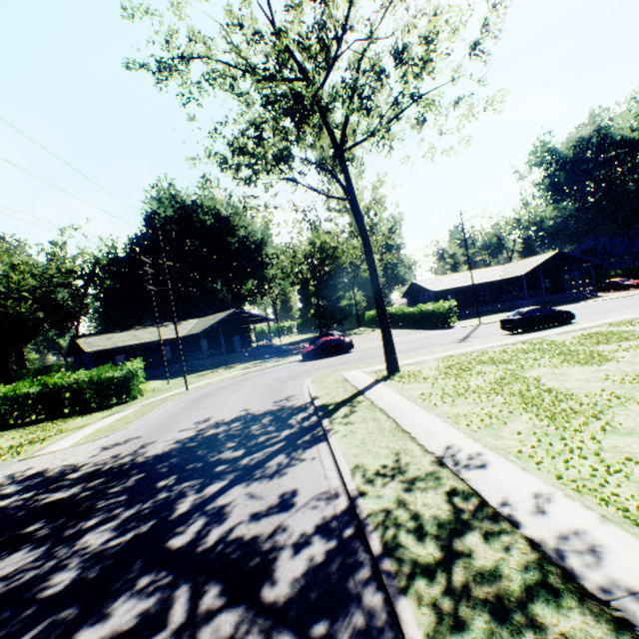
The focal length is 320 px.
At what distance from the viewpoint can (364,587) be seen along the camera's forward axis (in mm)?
4270

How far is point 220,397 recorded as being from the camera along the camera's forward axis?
18938 mm

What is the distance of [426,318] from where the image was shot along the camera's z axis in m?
39.4

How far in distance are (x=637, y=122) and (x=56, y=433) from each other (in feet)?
330

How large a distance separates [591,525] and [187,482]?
8367 mm

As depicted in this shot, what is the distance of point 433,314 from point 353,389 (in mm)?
25986

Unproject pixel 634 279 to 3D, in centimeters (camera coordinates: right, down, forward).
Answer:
(4560, -585, 4625)

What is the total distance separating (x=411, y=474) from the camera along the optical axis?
661 cm

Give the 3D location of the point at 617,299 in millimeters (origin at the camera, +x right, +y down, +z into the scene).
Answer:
(31133, -2138, 33375)

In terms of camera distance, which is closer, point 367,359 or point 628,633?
point 628,633

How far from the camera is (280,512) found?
6.31m

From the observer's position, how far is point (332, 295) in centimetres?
6725

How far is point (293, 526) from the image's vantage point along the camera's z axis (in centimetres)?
581

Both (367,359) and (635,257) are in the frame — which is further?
(635,257)

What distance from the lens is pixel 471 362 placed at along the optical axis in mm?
15992

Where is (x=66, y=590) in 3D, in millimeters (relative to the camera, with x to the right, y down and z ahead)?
(-4106, 4398, 5184)

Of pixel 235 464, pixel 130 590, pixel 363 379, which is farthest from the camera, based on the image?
pixel 363 379

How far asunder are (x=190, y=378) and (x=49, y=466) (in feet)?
62.0

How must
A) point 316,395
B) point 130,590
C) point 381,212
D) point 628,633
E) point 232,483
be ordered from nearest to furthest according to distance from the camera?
point 628,633 < point 130,590 < point 232,483 < point 316,395 < point 381,212

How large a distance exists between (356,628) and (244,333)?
1799 inches

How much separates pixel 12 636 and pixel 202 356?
35.6 m

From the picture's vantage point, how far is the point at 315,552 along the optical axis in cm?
507
